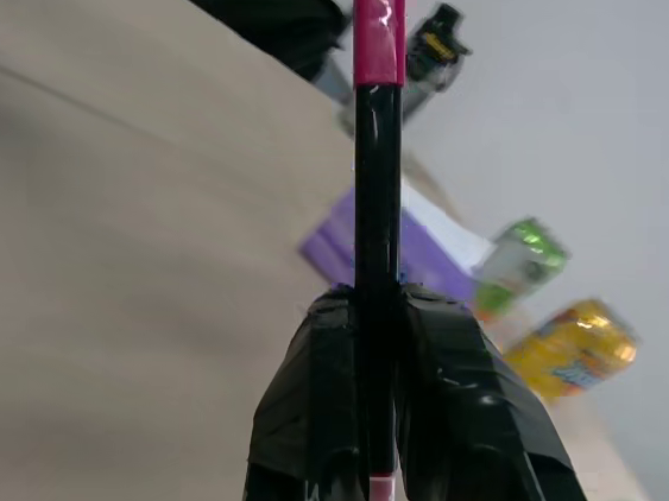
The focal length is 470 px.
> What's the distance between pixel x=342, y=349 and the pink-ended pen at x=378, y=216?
Approx. 3.0 cm.
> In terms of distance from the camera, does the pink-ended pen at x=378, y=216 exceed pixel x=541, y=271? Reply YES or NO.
NO.
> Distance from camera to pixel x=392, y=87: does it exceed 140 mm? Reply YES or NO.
NO.
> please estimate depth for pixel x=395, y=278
Approx. 9.0 cm.
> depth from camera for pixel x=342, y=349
Approx. 6.7 cm.
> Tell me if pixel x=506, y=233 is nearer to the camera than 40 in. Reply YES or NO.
YES.
